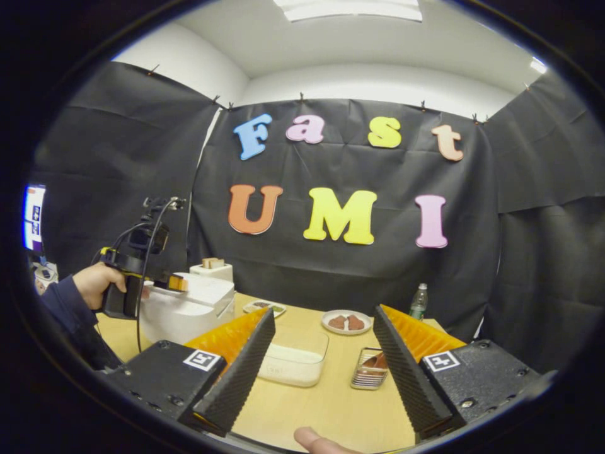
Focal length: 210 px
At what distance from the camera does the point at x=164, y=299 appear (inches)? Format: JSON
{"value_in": 13.7}
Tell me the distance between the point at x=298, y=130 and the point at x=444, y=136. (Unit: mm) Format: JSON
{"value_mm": 868}
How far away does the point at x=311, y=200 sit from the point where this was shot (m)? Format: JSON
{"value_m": 1.019}
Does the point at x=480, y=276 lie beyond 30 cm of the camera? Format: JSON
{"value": true}
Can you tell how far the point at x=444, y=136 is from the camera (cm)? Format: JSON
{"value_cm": 84.5}
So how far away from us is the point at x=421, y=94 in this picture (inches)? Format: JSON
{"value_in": 37.7}
